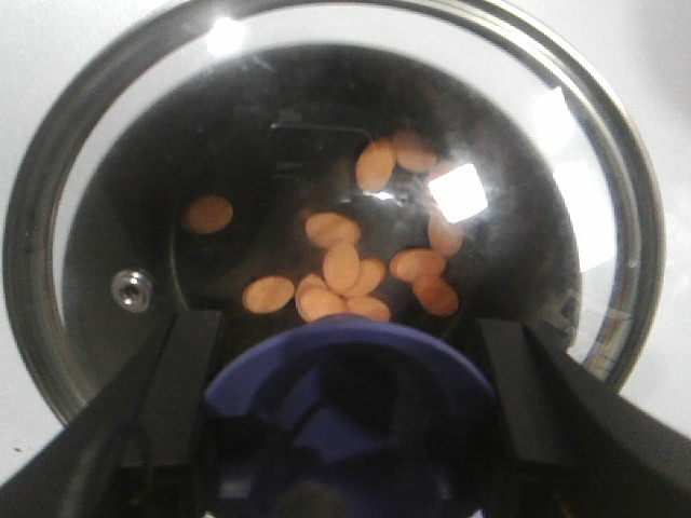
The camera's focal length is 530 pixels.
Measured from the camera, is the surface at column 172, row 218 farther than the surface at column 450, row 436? yes
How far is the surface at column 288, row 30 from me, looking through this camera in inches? 8.9
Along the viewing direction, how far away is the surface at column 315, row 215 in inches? 9.8
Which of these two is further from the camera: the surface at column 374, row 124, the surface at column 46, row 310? surface at column 374, row 124
